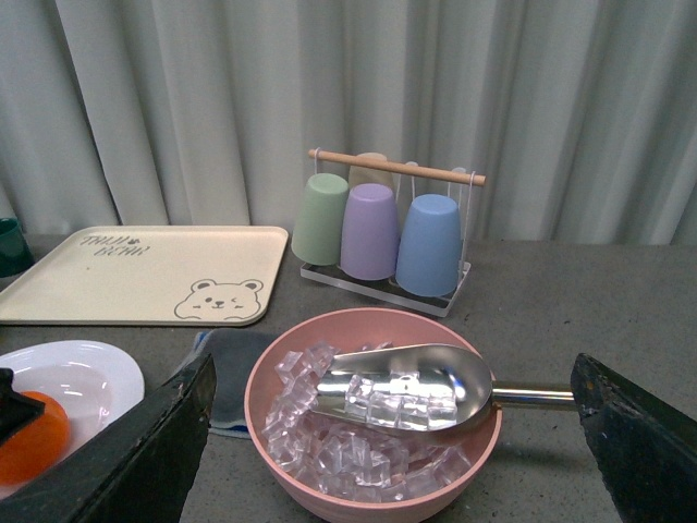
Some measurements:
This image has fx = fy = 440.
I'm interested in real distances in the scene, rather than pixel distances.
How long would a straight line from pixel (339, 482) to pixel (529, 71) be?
The distance is about 25.1 inches.
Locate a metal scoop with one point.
(403, 381)
